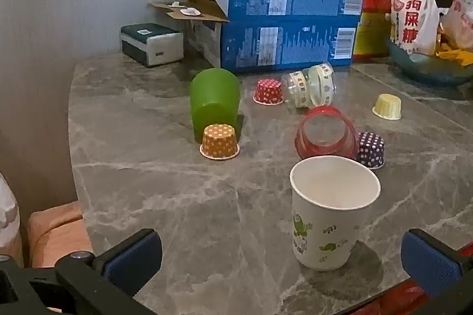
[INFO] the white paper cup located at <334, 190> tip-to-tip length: 4 inches.
